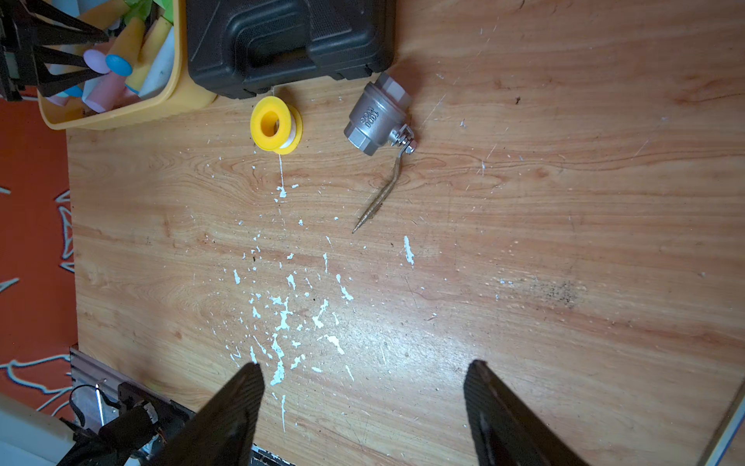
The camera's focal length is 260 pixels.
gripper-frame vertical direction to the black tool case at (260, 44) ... up
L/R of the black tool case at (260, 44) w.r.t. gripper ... left
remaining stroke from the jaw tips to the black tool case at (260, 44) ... 279 mm
